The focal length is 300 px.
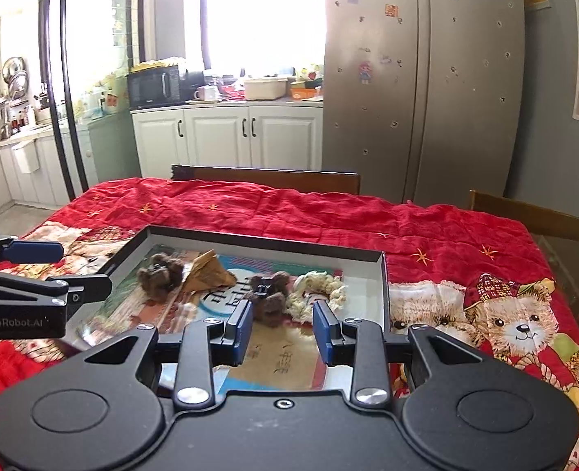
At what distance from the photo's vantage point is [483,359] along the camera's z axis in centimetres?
6.4

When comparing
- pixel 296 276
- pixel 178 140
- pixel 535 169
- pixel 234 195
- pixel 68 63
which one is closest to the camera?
pixel 296 276

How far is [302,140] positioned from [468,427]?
173.8cm

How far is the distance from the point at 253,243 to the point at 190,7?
2.260m

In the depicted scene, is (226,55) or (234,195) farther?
(226,55)

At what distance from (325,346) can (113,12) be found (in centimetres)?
254.7

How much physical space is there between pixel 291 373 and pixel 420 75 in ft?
4.081

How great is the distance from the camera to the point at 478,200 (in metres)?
0.551

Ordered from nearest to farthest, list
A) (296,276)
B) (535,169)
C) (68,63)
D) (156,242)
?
(296,276) → (156,242) → (535,169) → (68,63)

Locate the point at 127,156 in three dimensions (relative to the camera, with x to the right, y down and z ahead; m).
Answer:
(-1.239, -0.601, 2.050)

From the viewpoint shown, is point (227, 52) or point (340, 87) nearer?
point (340, 87)

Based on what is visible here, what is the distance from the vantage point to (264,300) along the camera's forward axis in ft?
0.946

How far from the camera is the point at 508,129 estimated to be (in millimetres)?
1046

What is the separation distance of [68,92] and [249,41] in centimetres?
128.1

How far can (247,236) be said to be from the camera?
0.372 m

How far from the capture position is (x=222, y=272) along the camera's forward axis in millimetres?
333

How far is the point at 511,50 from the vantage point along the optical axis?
0.864m

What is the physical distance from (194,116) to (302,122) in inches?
27.09

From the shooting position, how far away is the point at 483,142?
111.1cm

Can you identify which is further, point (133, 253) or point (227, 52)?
point (227, 52)

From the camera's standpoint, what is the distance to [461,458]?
34mm

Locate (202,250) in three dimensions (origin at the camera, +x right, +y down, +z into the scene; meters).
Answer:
(-0.115, 0.020, 0.393)

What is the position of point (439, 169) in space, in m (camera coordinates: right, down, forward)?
(0.673, -0.294, 1.224)
